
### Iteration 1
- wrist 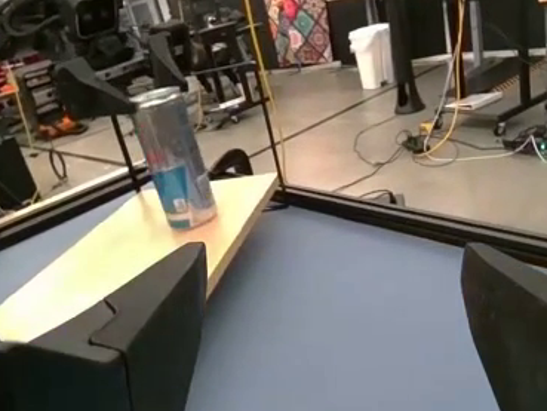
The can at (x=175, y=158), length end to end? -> 140 millimeters

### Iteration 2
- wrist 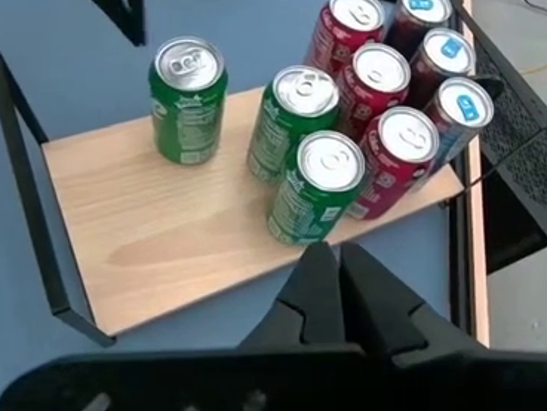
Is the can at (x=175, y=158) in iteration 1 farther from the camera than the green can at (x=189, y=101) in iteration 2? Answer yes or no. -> yes
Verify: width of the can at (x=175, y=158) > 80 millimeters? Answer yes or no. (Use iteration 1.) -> no
